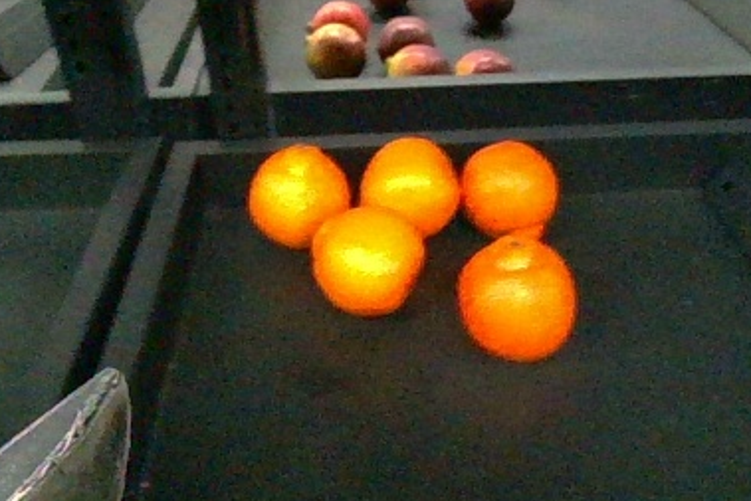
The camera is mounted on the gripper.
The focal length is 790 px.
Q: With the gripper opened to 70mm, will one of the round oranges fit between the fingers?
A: no
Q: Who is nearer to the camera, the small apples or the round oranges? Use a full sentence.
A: Of the two, the small apples and the round oranges, the one nearest the camera is the round oranges.
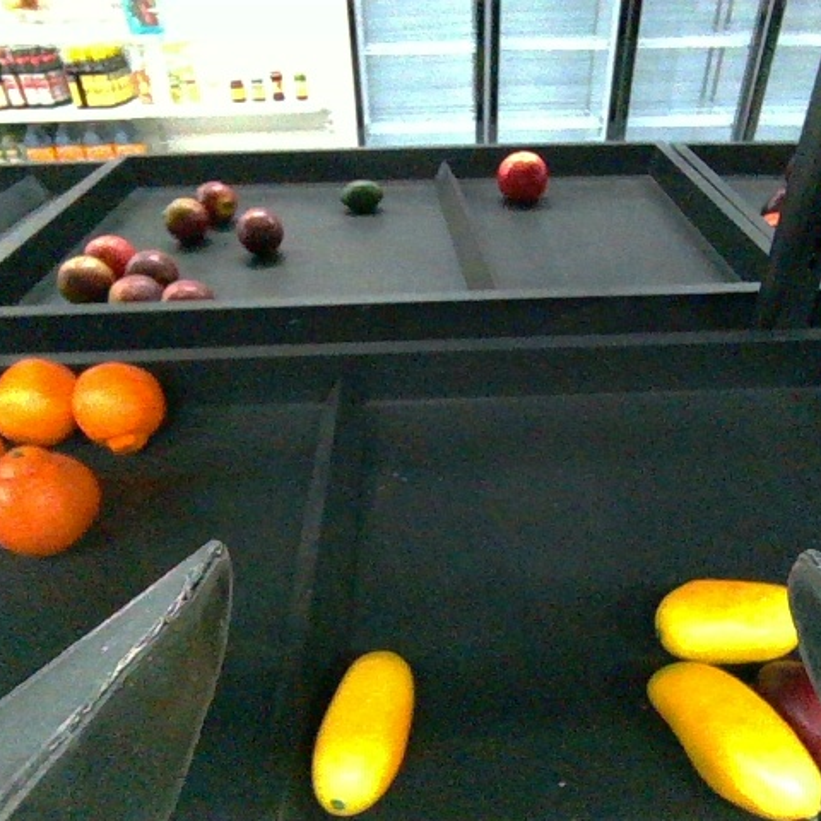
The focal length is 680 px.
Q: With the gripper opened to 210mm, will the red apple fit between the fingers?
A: yes
